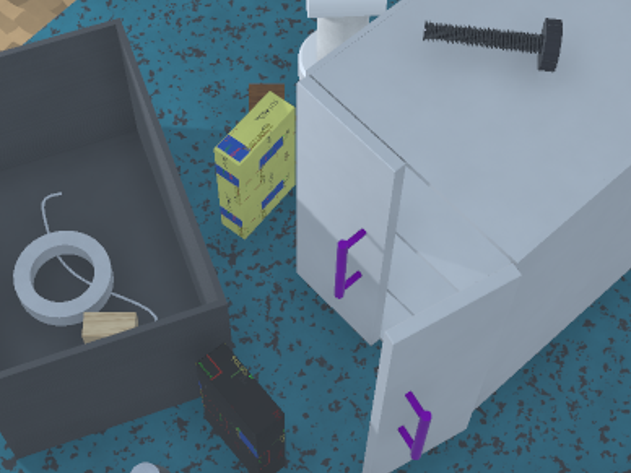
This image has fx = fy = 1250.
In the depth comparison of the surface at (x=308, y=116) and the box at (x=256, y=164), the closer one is the surface at (x=308, y=116).
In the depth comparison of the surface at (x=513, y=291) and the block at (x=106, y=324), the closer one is the surface at (x=513, y=291).
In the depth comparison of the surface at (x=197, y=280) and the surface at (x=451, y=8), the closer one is the surface at (x=451, y=8).
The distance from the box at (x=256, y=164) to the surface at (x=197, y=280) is 0.5 ft.
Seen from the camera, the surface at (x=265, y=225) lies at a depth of 5.1 ft.
